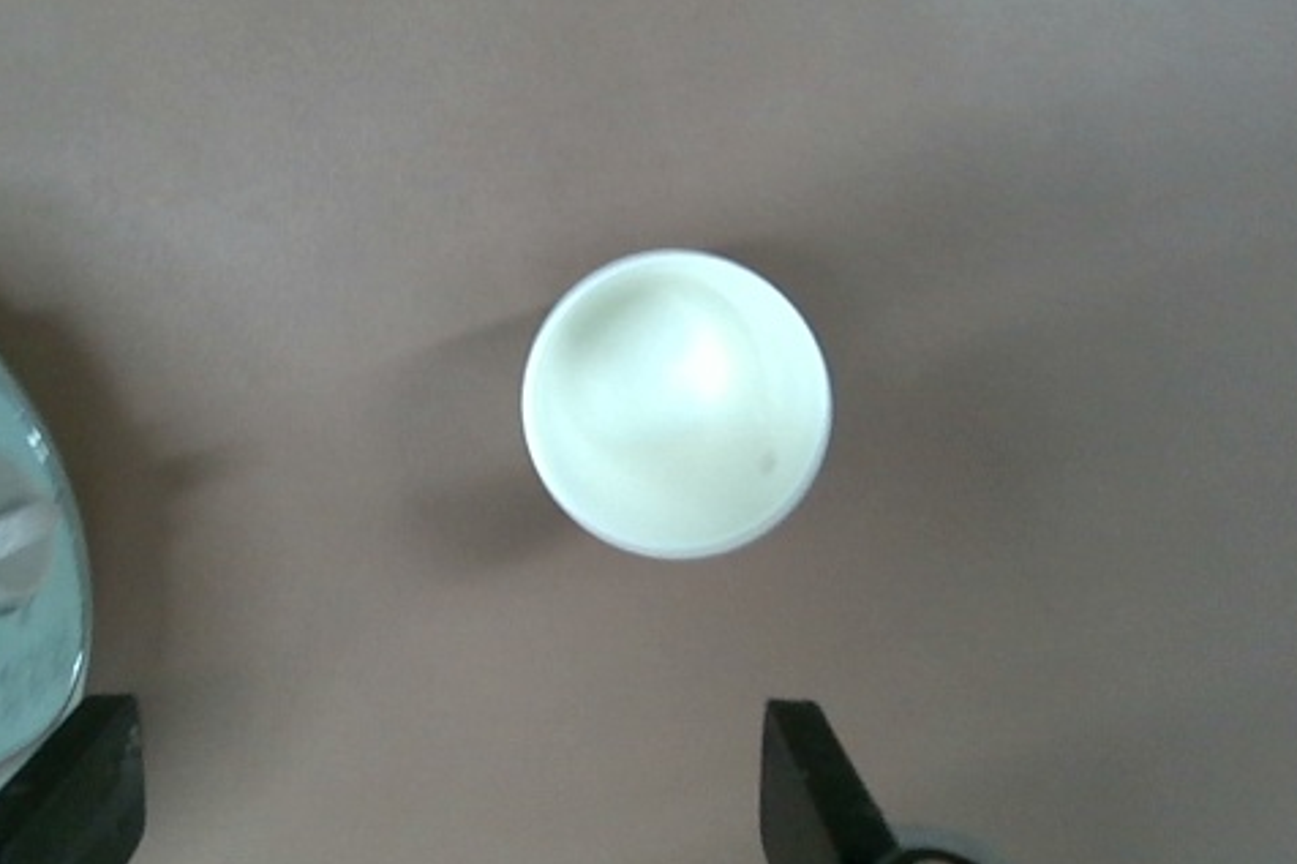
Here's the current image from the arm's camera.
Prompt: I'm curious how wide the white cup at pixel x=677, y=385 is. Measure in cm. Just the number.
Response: 7.7

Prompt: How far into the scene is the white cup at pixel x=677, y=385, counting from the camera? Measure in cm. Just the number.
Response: 30.6

